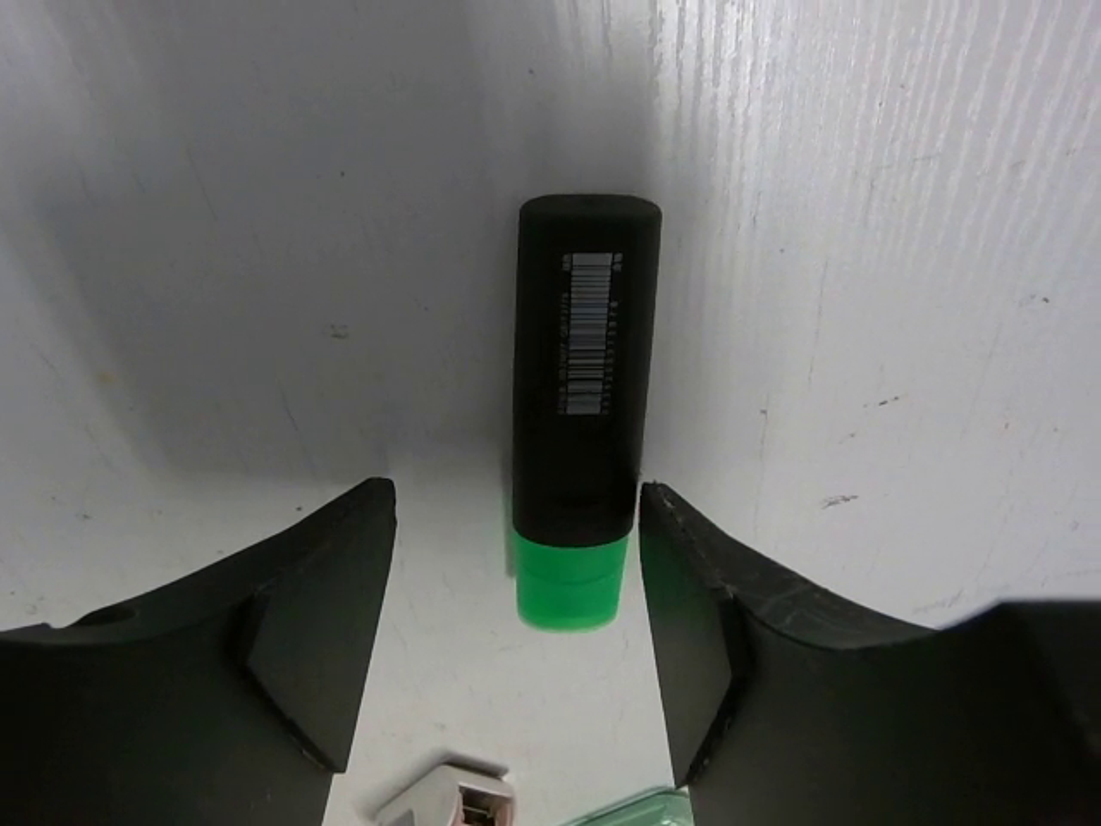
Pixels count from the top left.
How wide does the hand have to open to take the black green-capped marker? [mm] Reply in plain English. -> The width of the black green-capped marker is 26 millimeters.
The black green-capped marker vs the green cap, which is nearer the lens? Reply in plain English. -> Looking at the black green-capped marker and the green cap, what sits nearer the lens is the black green-capped marker.
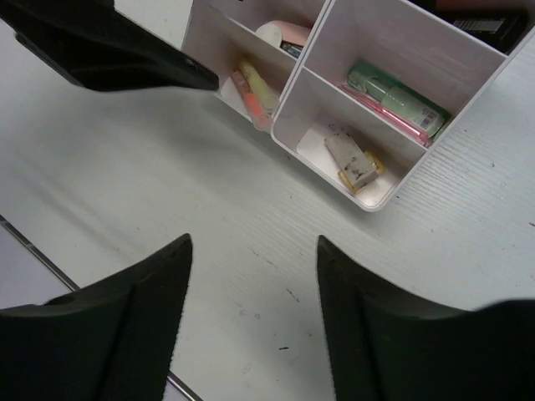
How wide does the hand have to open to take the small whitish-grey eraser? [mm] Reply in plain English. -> The width of the small whitish-grey eraser is 20 millimeters.
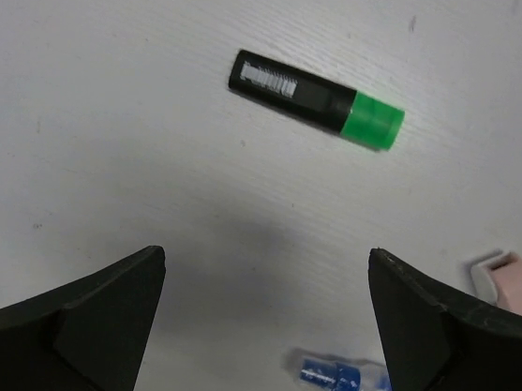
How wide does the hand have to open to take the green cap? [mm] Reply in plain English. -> The width of the green cap is 30 millimeters.
